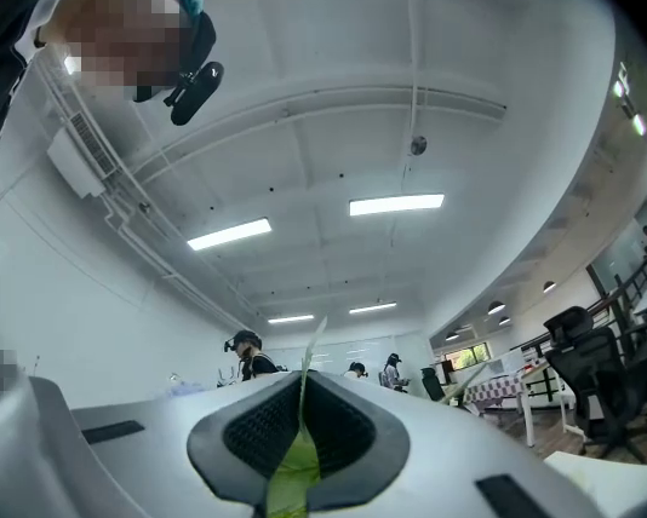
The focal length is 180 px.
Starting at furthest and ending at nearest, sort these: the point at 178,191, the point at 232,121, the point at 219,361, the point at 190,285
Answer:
1. the point at 219,361
2. the point at 190,285
3. the point at 178,191
4. the point at 232,121

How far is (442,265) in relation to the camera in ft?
13.703

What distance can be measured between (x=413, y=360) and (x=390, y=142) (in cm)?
523.6

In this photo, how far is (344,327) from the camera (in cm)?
540.3

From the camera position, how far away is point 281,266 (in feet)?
13.988

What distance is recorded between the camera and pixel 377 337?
200.34 inches

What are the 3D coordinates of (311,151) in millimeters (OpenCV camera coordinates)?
(-137, -1479, 2365)

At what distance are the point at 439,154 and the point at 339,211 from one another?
185.4cm

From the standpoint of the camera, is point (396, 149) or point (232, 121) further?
point (396, 149)

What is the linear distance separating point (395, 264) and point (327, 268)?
5.805 ft

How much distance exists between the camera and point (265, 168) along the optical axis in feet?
8.048

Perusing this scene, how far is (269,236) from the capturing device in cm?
349.5

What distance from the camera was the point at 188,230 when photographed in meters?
3.019

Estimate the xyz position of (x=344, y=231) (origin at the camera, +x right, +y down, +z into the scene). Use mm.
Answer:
(420, -540, 3623)

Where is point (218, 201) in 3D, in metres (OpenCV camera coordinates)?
(-1.703, -0.988, 2.708)

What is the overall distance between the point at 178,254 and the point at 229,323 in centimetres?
236.0

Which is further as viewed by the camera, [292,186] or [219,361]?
[219,361]

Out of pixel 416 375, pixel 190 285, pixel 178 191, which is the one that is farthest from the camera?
pixel 416 375

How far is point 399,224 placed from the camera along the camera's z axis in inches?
140.68

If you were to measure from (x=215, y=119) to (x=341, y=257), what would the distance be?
11.211 ft

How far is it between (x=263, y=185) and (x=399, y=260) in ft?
11.659

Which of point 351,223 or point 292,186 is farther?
point 351,223

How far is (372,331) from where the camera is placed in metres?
5.236
